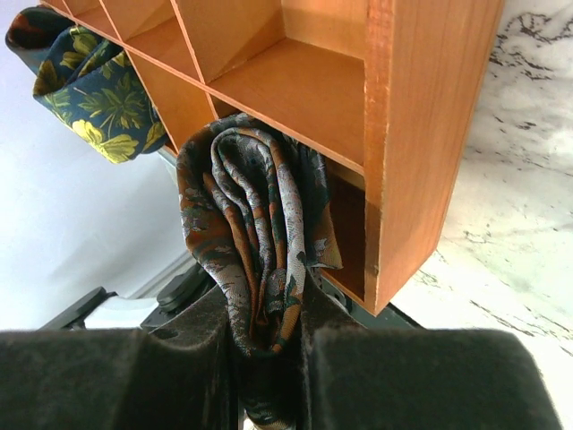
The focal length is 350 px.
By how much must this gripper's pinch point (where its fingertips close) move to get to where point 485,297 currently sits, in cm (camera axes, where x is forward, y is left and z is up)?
(2.2, -10.3, -2.0)

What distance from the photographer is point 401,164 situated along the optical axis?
0.093 m

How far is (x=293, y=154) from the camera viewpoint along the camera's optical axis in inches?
5.11

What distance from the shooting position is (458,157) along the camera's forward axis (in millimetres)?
126

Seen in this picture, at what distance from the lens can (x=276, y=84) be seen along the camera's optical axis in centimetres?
13.1

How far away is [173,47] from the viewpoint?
0.555 ft

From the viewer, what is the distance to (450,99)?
0.094m

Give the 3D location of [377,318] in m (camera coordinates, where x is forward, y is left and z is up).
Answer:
(0.295, -0.074, -0.085)

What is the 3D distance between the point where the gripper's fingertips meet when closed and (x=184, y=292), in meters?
0.180

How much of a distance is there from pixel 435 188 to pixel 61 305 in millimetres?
611

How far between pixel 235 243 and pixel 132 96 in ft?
0.484

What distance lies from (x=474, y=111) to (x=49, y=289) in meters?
0.606

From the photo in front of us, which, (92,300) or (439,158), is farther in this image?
(92,300)

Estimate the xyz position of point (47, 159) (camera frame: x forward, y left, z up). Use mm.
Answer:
(433, 302, 73)

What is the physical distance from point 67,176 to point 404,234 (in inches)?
18.79

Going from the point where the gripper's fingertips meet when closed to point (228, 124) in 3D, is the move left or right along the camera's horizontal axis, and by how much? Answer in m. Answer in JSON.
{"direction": "left", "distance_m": 0.018}

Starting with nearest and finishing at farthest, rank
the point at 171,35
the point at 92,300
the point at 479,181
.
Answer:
the point at 479,181 < the point at 171,35 < the point at 92,300

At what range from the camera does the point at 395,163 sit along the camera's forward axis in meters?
0.090

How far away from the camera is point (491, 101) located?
4.25 inches

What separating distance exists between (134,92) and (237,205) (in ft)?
0.445

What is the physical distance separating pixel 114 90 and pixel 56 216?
35.7 cm

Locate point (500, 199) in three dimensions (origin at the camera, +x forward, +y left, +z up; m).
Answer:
(0.129, -0.078, 0.007)

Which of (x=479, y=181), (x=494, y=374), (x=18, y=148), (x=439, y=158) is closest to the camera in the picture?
(x=494, y=374)

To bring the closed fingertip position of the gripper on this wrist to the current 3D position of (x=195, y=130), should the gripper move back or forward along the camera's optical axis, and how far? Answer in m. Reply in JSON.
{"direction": "forward", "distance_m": 0.092}

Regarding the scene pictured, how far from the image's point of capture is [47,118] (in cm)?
41.0

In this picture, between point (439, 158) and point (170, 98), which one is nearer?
point (439, 158)

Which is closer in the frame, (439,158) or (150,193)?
(439,158)
